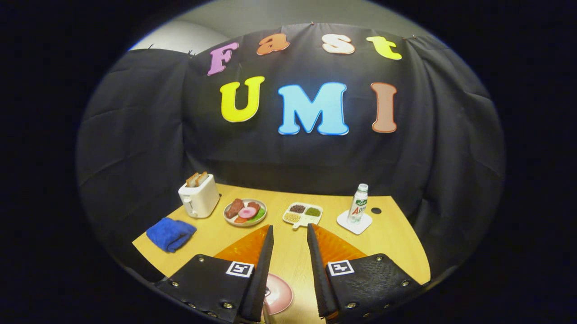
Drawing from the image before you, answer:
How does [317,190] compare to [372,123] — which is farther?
[317,190]

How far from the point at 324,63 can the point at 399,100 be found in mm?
469

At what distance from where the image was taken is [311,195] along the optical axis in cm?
82.2

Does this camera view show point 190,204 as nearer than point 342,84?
Yes

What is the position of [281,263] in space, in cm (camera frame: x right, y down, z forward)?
(-3.7, 36.9, 36.1)

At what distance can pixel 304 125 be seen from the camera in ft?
2.293

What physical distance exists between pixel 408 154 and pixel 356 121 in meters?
0.407

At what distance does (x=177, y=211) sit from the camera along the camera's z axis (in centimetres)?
53.0

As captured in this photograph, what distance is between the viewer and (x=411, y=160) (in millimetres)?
660

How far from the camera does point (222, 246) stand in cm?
39.8

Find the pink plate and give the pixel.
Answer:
(280, 293)

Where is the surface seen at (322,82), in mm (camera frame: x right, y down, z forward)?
(150, -473, 604)

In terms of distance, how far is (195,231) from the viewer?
43.8 cm

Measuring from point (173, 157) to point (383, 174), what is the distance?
1427 mm

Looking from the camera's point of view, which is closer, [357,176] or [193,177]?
[193,177]

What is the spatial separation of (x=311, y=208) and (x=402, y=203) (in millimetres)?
681

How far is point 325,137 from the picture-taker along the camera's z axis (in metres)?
0.707

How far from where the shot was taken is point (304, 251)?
42.1cm
